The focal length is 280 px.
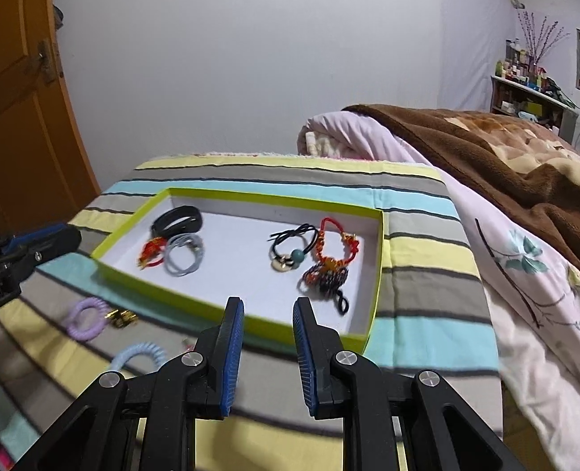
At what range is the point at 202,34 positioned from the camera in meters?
0.944

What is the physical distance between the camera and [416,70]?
1.313 meters

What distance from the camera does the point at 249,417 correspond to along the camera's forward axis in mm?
150

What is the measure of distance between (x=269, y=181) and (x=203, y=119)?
1006mm

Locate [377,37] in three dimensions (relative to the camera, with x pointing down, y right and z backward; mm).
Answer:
(-1061, 496, -1145)

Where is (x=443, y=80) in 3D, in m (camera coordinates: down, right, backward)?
(-1.012, 1.039, -1.395)

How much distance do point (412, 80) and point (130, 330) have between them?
69.87 inches

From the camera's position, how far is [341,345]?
0.089m

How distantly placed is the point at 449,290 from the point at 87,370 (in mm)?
327

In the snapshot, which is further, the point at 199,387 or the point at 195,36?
the point at 195,36

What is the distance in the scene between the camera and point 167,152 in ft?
4.047

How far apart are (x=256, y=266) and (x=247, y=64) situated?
118.5 centimetres

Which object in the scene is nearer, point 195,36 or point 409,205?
point 409,205

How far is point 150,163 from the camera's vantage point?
514mm

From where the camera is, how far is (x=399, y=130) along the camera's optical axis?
57.8cm

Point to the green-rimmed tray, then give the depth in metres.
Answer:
(374,290), 0.202 metres

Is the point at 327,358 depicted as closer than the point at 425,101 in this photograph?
Yes

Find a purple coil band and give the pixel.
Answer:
(86, 318)

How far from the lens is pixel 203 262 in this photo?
0.266 meters
